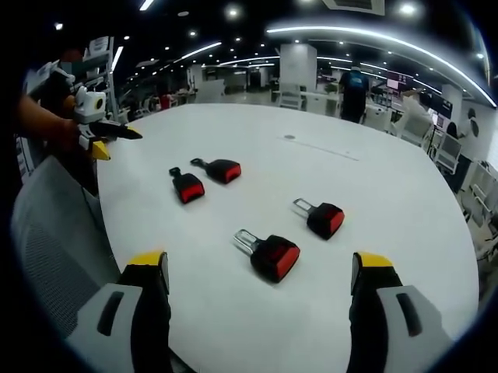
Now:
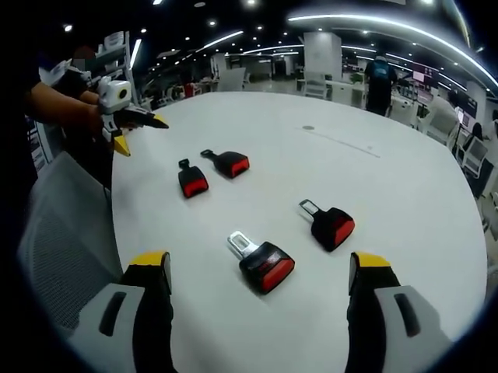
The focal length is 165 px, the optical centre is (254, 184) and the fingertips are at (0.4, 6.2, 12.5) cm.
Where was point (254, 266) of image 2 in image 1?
[266, 257]
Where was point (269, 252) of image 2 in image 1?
[278, 243]
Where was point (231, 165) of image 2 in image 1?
[225, 171]
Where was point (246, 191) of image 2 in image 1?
[241, 195]
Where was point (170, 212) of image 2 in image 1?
[168, 217]
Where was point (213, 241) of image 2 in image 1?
[218, 240]
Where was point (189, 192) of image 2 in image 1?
[186, 197]
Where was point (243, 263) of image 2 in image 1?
[254, 255]
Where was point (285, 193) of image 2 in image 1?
[276, 195]
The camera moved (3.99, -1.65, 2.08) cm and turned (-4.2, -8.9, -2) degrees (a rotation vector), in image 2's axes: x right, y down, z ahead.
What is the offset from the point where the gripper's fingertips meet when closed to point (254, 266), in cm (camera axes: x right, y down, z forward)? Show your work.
Match in image 1: (266, 257)
Lens distortion: small
With the camera's turn undone = (266, 257) rotated by (4.2, 8.9, 2) degrees = (289, 245)
Shift in x = 289 - 254 = 35 px
Pixels from centre = 289 - 254 = 35 px
Depth = (focal length * move right - pixels from centre * move ahead) / shift = (165 * 3.99 - 35 * 2.08) / 35 = (658.35 - 72.8) / 35 = 585.55 / 35 = 16.7 cm
Right of the camera ~ 0.0 cm
Down from the camera ~ 9.1 cm
Offset = (right, down, depth) - fingertips = (0.0, 9.1, 16.7) - (0.4, 6.2, 12.5) = (-0.4, 2.9, 4.2) cm
Is that point where the fingertips would close? no
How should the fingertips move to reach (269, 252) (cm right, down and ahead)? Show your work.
Match in image 1: (278, 243)
Lens distortion: small
With the camera's turn undone = (278, 243) rotated by (4.2, 8.9, 2) degrees = (302, 233)
Shift in x = 302 - 269 = 33 px
Pixels from centre = 302 - 254 = 48 px
Depth = (focal length * move right - pixels from centre * move ahead) / shift = (165 * 3.99 - 48 * 2.08) / 33 = (658.35 - 99.84) / 33 = 558.51 / 33 = 16.9 cm
Right of the camera ~ 1.6 cm
Down from the camera ~ 7.4 cm
Offset = (right, down, depth) - fingertips = (1.6, 7.4, 16.9) - (0.4, 6.2, 12.5) = (1.2, 1.2, 4.4) cm
Is that point where the fingertips would close? no
